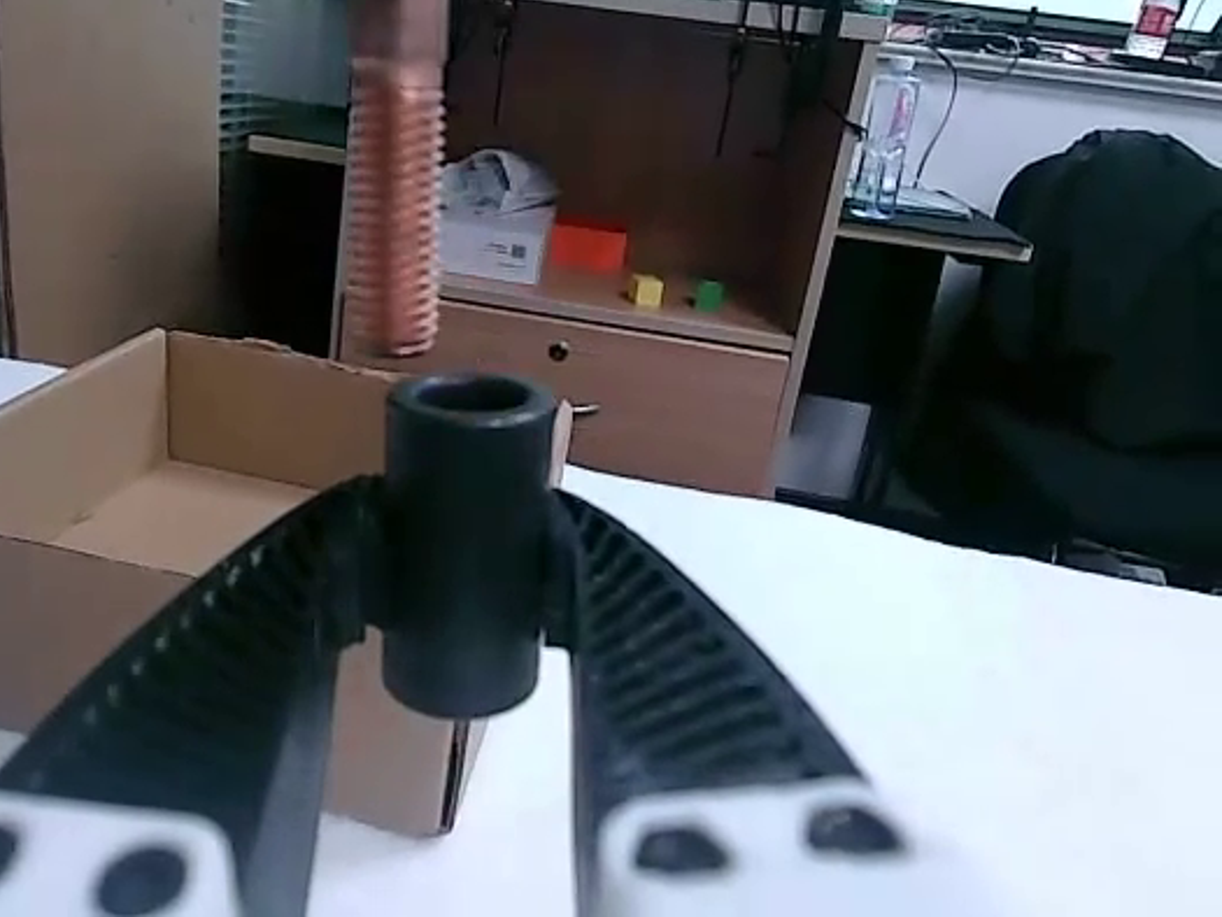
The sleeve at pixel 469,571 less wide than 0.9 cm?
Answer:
no
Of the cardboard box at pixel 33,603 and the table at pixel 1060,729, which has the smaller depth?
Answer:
cardboard box
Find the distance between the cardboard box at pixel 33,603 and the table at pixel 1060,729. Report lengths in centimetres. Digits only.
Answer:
28.8
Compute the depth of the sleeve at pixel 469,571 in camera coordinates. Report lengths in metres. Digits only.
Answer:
0.122
